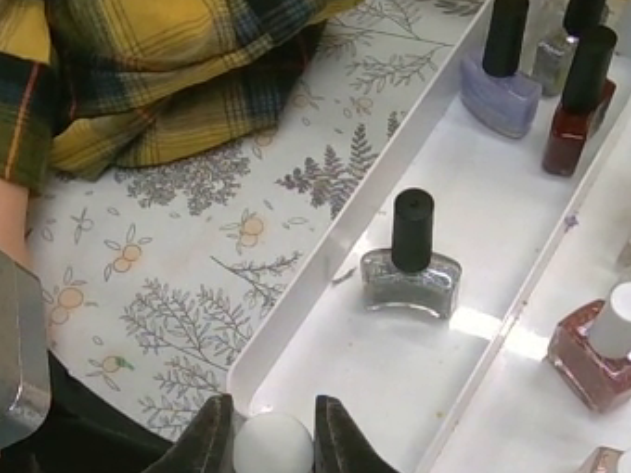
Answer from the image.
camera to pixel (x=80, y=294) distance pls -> I'd say 34.6 centimeters.
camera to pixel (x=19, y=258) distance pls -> I'd say 33.4 centimeters.
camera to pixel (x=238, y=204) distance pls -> I'd say 36.3 centimeters.
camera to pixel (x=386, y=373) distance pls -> I'd say 30.7 centimeters.
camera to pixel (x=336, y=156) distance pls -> I'd say 37.2 centimeters.
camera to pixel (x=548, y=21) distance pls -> I'd say 35.9 centimeters.
